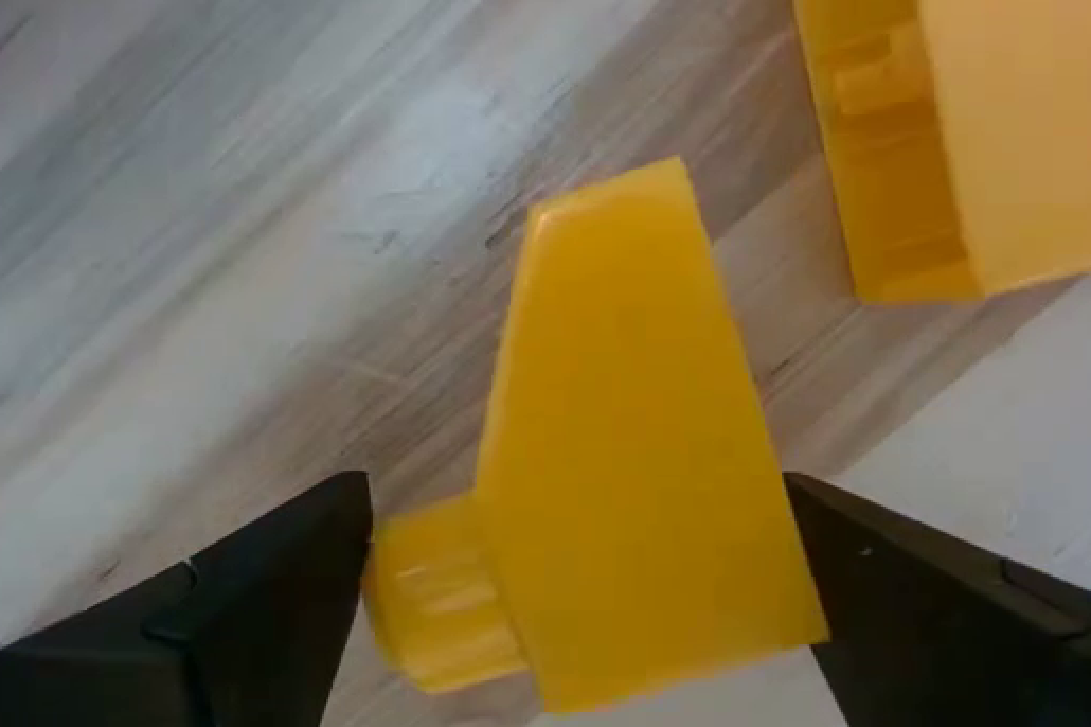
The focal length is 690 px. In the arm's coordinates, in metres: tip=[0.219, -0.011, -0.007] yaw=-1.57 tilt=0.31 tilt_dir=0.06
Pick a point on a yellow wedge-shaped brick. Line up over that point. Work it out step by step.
Yellow wedge-shaped brick: at (628, 448)
Where the gripper would land: (578, 507)
Offset right in the image ~ 0.005 m
Offset up in the image ~ 0.013 m
Image right, in the arm's axes = (cos(yaw), sin(yaw)) = (cos(-1.57), sin(-1.57)) = (0.001, -1.000)
Image up, in the arm's axes = (-sin(yaw), cos(yaw)) = (1.000, 0.001)
Move = offset right * image right + offset up * image up = 0.005 * (0.001, -1.000) + 0.013 * (1.000, 0.001) = (0.013, -0.005) m
Goal = tip + move = (0.219, -0.011) + (0.013, -0.005) = (0.232, -0.016) m
Length of the move = sqrt(0.013**2 + (-0.005)**2) = 0.014 m
Lined up before moving (within 0.02 m)? 0.014 < 0.02, so yes
